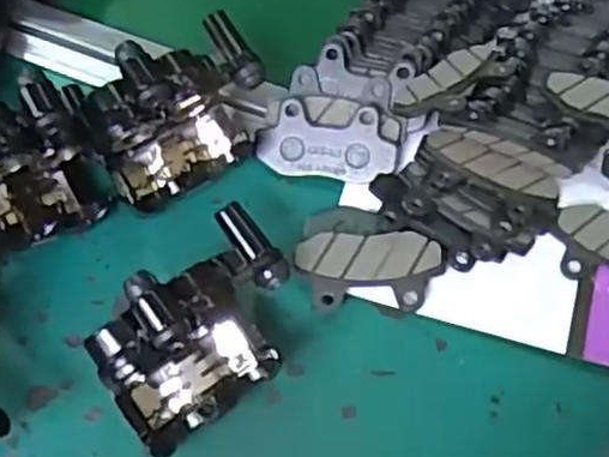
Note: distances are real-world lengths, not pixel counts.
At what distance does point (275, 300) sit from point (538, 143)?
0.151 m

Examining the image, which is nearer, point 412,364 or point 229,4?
point 412,364

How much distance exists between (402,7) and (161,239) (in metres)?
0.189

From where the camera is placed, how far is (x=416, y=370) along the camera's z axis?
0.377 meters

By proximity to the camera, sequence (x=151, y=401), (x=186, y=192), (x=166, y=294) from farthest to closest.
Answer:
(x=186, y=192), (x=151, y=401), (x=166, y=294)

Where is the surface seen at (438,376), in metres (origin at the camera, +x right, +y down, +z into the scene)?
(0.063, 0.069, 0.376)

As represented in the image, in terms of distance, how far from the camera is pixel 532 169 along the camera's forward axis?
1.334 ft

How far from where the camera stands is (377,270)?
0.388 m

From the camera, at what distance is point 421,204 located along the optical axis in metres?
0.398

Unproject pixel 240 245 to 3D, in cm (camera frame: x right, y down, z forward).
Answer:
(-2.9, 0.8, 36.9)

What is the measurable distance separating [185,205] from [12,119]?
0.095 m

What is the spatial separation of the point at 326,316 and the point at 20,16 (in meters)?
0.262

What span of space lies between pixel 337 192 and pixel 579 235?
0.125 m

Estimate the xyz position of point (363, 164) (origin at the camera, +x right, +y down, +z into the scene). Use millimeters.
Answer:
(31, -33, 414)

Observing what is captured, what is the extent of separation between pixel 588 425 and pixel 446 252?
102 mm

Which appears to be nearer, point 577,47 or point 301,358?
point 301,358

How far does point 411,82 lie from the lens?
1.371ft

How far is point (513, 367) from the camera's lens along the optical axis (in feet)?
1.238

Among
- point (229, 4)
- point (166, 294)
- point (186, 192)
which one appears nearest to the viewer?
point (166, 294)

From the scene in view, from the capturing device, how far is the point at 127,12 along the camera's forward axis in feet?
1.602

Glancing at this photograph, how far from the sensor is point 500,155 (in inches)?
16.09

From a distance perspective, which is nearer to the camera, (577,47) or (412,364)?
(412,364)

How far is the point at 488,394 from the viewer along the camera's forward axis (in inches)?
14.66
